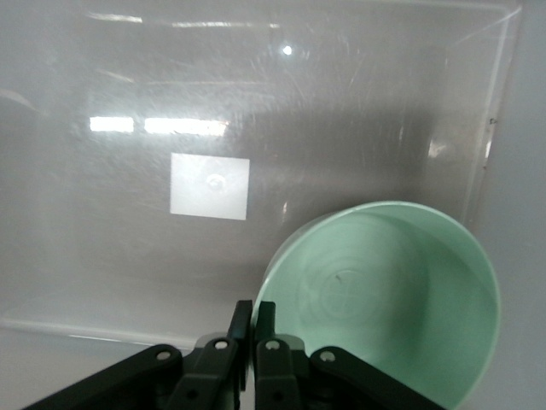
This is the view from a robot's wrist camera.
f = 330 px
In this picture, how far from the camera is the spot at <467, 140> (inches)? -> 7.0 inches
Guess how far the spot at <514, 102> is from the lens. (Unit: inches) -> 6.8 inches
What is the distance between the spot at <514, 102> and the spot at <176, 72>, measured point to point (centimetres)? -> 18.1 centimetres
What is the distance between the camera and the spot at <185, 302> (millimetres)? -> 207 millimetres
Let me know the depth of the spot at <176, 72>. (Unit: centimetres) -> 17.7 centimetres
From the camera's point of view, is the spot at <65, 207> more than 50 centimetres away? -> No
